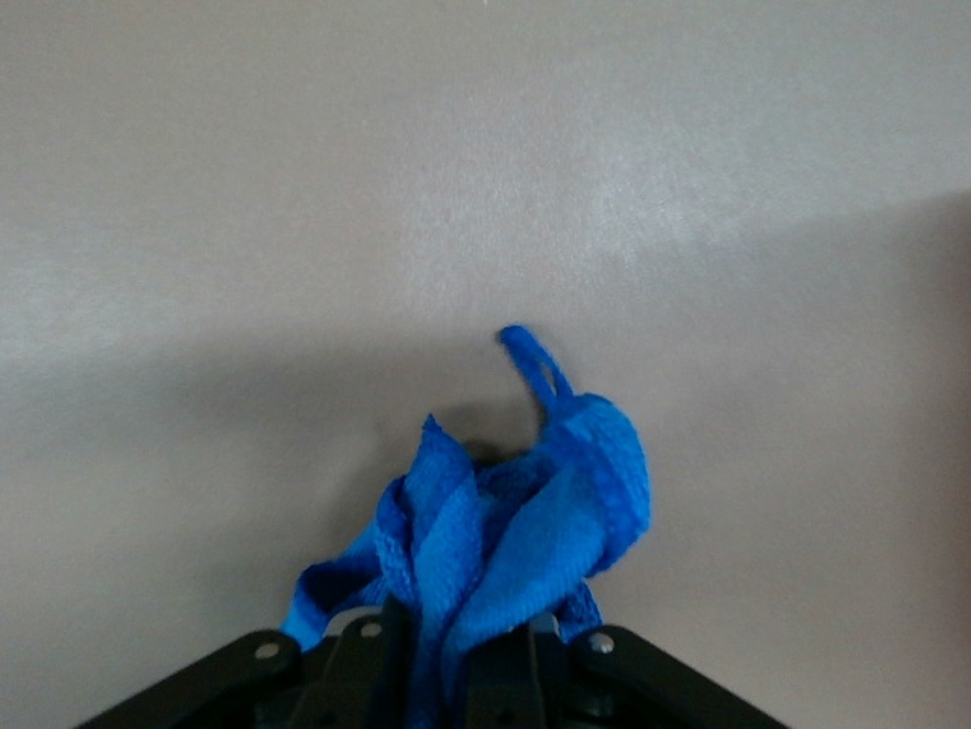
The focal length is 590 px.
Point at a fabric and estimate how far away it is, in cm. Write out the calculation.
Location: (483, 547)
Endpoints: (414, 644), (609, 402)
Apparent size = √((609 − 414)² + (644 − 402)²) = 311 px
Physical size ≈ 6.9 cm
Depth = focal length × physical size / apparent size = 590 × 6.9 / 311 = 13.1 cm
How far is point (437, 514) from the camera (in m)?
0.128
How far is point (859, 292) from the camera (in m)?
0.163
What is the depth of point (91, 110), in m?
0.151
